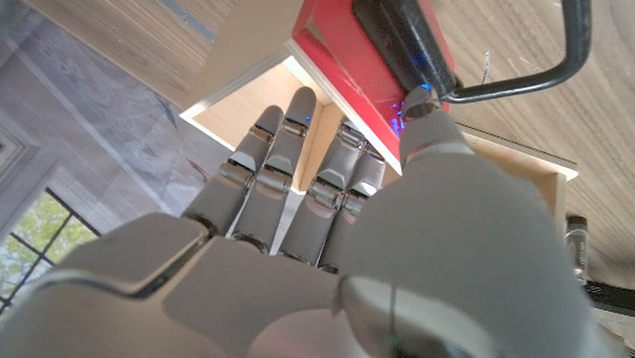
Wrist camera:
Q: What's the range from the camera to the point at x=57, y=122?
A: roughly 43.7 centimeters
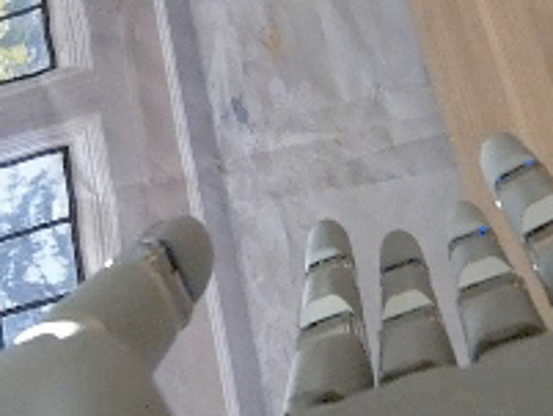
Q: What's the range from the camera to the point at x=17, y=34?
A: roughly 53.4 centimeters
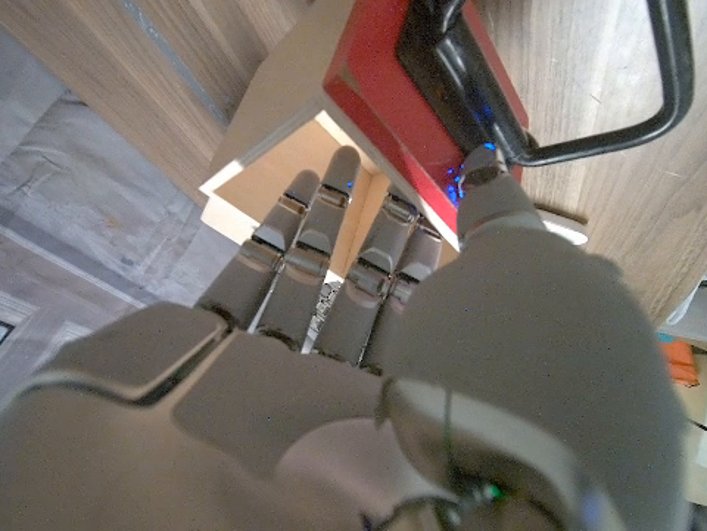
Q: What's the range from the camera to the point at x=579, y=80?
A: roughly 21.3 centimeters
